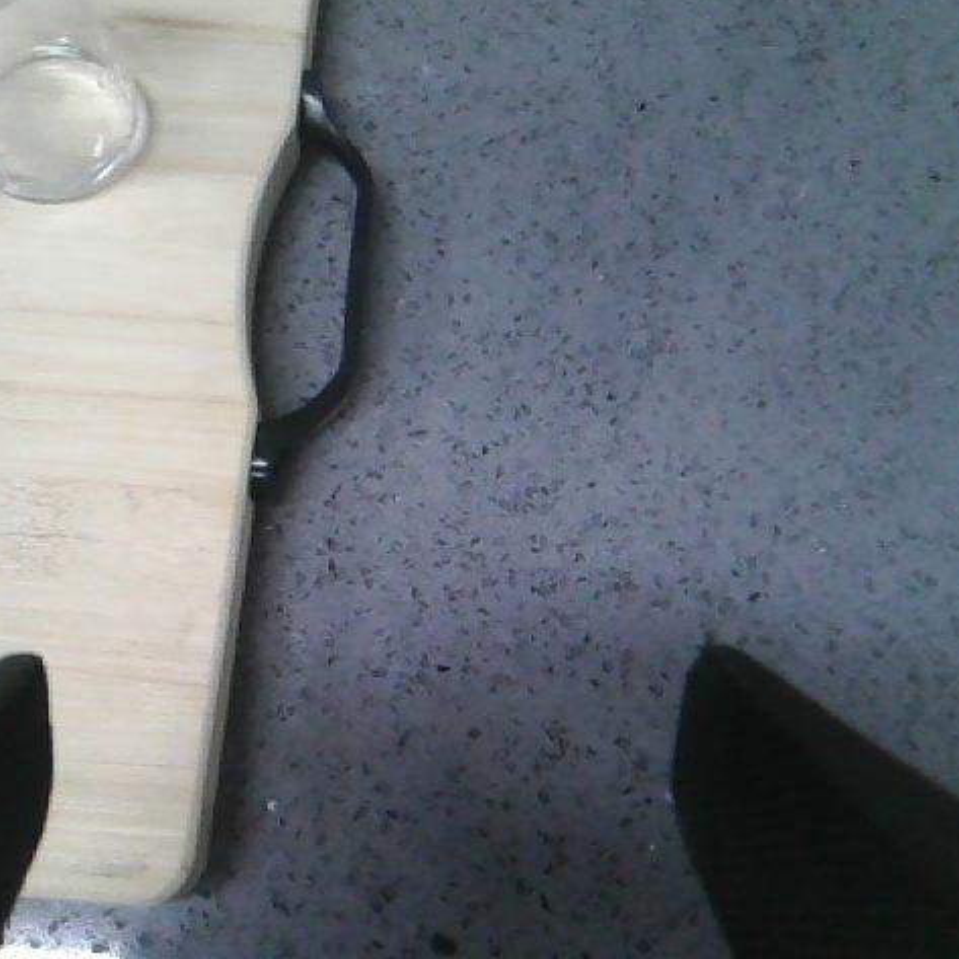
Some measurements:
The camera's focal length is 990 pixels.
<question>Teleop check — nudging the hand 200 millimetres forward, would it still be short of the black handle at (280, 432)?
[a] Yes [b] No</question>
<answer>b</answer>
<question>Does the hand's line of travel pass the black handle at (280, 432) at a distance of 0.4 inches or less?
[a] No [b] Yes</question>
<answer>a</answer>
